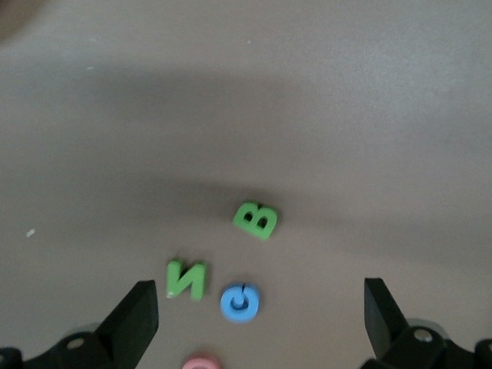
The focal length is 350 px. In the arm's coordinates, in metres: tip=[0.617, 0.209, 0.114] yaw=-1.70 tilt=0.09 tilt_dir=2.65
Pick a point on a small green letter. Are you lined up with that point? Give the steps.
Small green letter: at (255, 218)
Going straight down, the gripper lands at: (273, 203)
Offset right in the image: about -0.014 m
Offset up in the image: about -0.010 m
Image right, in the arm's axes = (cos(yaw), sin(yaw)) = (cos(-1.70), sin(-1.70)) = (-0.129, -0.992)
Image up, in the arm's axes = (-sin(yaw), cos(yaw)) = (0.992, -0.129)
Move = offset right * image right + offset up * image up = -0.014 * (-0.129, -0.992) + (-0.010) * (0.992, -0.129) = (-0.008, 0.015) m
Target = tip + move = (0.617, 0.209) + (-0.008, 0.015) = (0.609, 0.224) m
Length of the move = sqrt((-0.008)^2 + 0.015^2) = 0.017 m
Lined up (within 0.02 m)? 0.017 < 0.02, so yes
